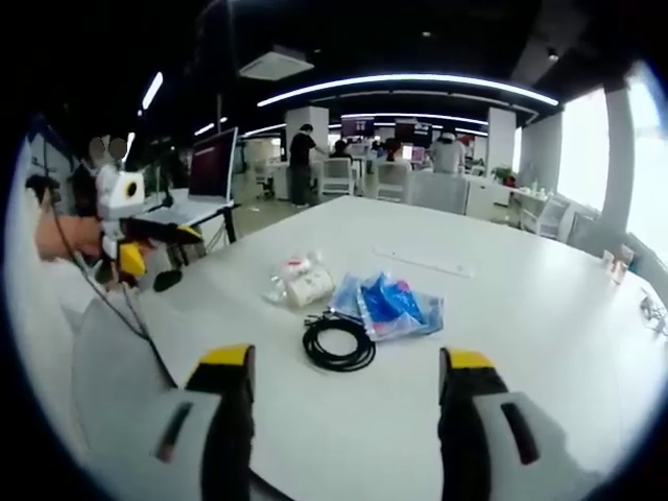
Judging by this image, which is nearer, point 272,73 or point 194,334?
point 194,334

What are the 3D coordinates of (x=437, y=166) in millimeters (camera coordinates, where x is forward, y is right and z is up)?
(2414, 1186, 1091)

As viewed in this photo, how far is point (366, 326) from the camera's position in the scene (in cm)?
36.1

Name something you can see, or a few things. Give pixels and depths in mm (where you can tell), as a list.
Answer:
- coiled black cable [337, 342]
- white table [543, 313]
- blue bag [391, 305]: 364 mm

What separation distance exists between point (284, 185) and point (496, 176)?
392.1 centimetres

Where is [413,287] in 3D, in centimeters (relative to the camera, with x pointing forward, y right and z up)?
(47.7, 16.1, -7.8)

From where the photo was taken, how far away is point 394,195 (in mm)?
2592

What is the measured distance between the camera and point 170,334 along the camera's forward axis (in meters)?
0.321

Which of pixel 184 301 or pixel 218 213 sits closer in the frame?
pixel 184 301

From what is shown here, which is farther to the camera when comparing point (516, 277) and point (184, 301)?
point (516, 277)

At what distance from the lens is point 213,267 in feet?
1.841

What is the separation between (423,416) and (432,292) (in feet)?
0.949

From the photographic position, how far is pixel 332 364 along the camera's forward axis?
0.974 ft

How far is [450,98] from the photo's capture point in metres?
3.849

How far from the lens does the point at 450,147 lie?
7.188 ft

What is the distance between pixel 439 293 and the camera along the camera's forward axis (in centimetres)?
45.1

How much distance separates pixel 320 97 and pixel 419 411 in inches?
248.51

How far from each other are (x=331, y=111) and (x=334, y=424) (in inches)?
274.88
